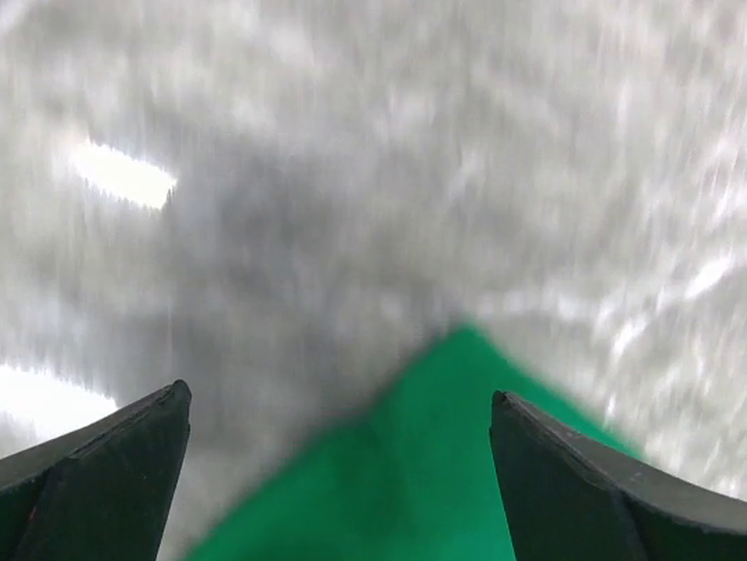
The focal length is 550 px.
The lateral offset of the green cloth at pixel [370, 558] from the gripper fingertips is 1.0 cm to the right.
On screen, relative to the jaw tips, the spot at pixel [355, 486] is lower.
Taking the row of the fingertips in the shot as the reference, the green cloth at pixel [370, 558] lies below it.
